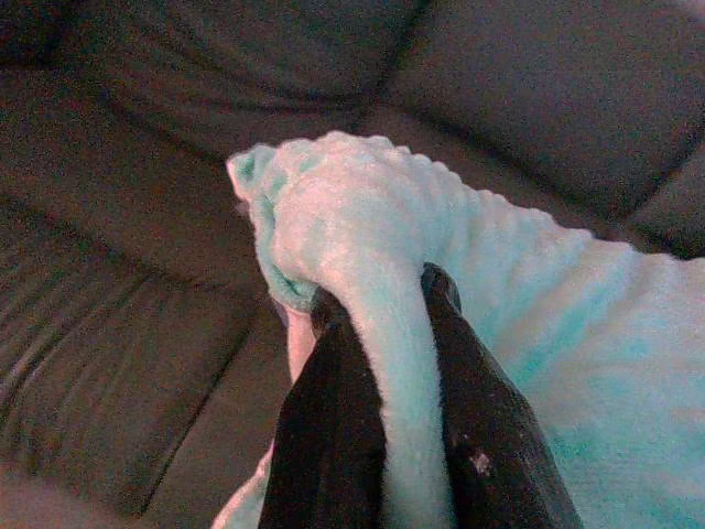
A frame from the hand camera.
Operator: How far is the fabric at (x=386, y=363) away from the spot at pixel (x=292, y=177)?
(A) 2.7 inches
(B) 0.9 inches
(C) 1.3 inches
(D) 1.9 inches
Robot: (A) 2.7 inches
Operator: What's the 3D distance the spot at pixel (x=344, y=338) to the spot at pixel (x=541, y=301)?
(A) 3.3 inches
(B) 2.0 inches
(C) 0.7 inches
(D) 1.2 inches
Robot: (A) 3.3 inches
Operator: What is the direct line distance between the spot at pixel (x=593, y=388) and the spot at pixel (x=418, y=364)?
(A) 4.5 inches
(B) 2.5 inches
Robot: (B) 2.5 inches
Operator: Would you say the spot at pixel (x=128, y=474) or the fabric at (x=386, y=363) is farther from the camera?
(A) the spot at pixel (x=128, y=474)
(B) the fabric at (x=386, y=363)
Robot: (A) the spot at pixel (x=128, y=474)
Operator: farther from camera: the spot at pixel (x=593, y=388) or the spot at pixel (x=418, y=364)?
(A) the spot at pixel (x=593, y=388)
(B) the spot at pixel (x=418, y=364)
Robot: (A) the spot at pixel (x=593, y=388)
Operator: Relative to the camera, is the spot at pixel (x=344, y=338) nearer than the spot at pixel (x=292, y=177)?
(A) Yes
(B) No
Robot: (A) Yes
